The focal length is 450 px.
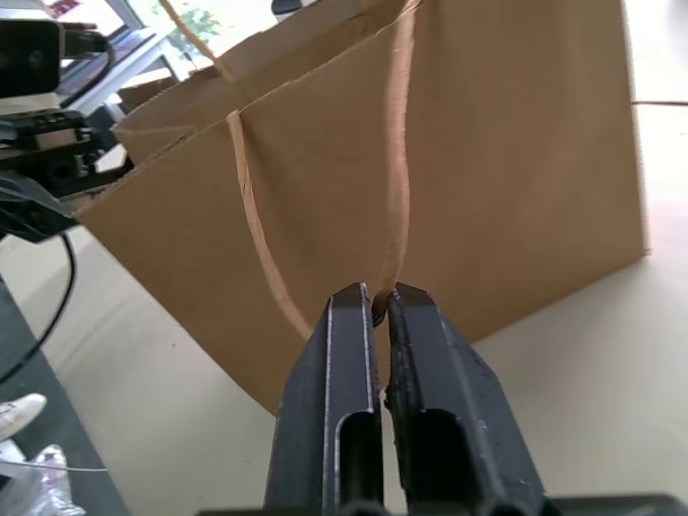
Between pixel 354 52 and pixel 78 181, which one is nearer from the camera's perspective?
pixel 354 52

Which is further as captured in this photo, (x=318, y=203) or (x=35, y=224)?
(x=35, y=224)

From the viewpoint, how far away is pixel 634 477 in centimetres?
15.9

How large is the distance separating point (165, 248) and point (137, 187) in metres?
0.02

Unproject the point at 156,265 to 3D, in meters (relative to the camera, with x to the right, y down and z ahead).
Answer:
(-0.065, 0.003, 0.155)

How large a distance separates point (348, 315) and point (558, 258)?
0.15 meters

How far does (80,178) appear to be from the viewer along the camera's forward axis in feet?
0.77

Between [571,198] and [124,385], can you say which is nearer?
[571,198]

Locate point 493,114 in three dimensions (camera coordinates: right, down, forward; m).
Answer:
(0.051, -0.049, 0.153)

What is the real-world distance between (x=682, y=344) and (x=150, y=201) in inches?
8.32

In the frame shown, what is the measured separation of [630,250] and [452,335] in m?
0.18

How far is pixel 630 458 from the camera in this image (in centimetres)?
16.2

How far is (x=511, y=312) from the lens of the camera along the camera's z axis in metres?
0.21

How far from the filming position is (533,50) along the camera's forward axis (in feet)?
0.47

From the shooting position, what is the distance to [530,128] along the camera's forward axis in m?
0.16

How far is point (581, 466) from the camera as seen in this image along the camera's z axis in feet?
0.55

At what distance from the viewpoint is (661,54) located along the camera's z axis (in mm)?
303
